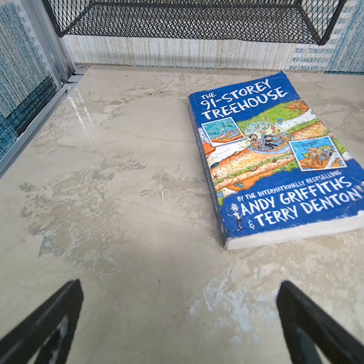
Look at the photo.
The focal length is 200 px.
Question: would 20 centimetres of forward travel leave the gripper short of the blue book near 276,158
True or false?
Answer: false

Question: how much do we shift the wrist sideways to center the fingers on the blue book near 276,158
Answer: right 9.8 centimetres

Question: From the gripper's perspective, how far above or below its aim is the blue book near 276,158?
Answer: up 1.3 centimetres

